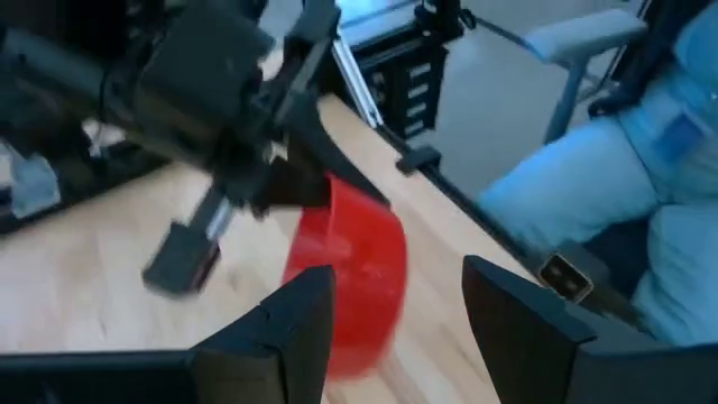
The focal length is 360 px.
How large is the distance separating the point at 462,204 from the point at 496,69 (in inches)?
69.64

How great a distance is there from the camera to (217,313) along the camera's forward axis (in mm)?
360

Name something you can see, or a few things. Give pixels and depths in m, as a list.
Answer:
- bowl (353, 282): 0.163 m

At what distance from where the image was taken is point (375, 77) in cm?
61.6

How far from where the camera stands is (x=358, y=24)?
682mm

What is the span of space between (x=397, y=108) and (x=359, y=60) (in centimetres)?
11.6

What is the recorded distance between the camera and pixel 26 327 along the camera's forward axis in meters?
0.364

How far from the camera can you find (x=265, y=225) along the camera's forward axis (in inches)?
16.77

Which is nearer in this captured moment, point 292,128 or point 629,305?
point 292,128

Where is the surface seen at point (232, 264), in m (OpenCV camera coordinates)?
(-0.141, 0.064, 0.395)

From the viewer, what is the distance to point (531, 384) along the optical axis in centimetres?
7.1

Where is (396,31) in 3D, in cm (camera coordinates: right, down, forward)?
(6.2, -31.3, 65.1)

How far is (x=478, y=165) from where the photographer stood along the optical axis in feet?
4.887

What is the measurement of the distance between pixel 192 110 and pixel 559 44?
0.720 meters

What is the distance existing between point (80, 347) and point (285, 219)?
0.233 metres

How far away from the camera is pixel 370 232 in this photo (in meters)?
0.175

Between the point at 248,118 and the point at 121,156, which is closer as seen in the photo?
the point at 248,118

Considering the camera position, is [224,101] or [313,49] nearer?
[224,101]
